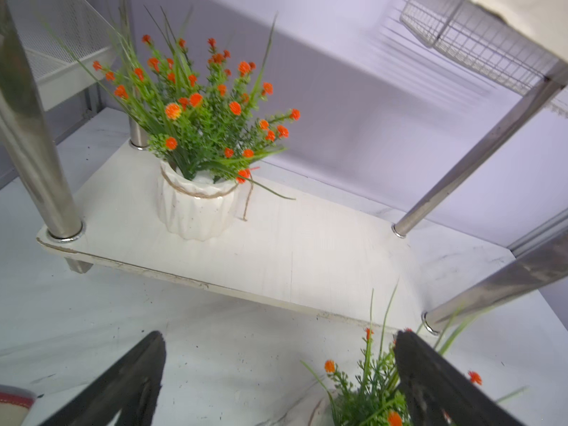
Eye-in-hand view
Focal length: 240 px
How far does the camera sit from point 164,322?
1) 11.2 inches
2) 16.0 inches
1)
Check whether the distance from the camera to point 190,357 exceeds 4.3 inches.
1) No
2) Yes
2)
Does point 177,184 appear closer to the camera than point 302,365 in this picture?
1) No
2) Yes
2)
Tell which is farther away: point 342,113 or point 239,282.
1) point 342,113
2) point 239,282
1)
Depth reading at point 301,382?
1) 5.6 inches
2) 24.1 inches
3) 11.6 inches
4) 50.1 inches
3)
how far is it point 177,184 to point 190,357
1) 1.6 inches
2) 7.2 inches
3) 0.8 inches
4) 3.4 inches
2)
